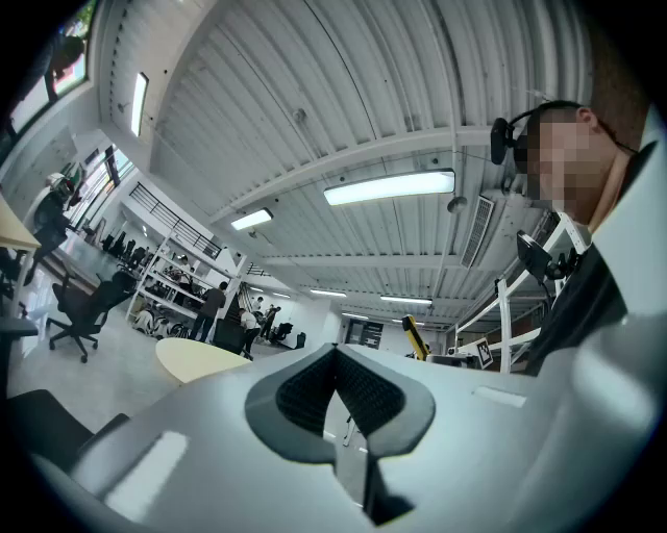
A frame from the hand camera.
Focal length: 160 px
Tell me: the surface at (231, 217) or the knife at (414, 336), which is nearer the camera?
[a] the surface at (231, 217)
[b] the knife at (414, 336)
b
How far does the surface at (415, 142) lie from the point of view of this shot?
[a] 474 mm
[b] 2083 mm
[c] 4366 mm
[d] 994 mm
d
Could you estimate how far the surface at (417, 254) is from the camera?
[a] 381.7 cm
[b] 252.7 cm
b
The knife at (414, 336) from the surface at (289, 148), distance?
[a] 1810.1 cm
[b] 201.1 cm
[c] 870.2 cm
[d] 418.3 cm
b
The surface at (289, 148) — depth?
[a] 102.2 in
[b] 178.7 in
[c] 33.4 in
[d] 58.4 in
d
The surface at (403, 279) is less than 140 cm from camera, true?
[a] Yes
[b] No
b
